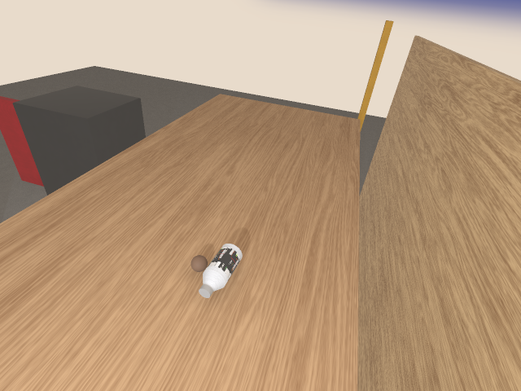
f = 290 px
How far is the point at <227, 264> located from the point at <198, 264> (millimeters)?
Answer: 78 mm
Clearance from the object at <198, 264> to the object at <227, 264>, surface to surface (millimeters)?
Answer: 11 mm
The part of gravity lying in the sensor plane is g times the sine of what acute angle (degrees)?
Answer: 56 deg
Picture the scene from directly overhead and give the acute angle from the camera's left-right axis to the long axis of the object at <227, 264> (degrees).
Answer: 69 deg
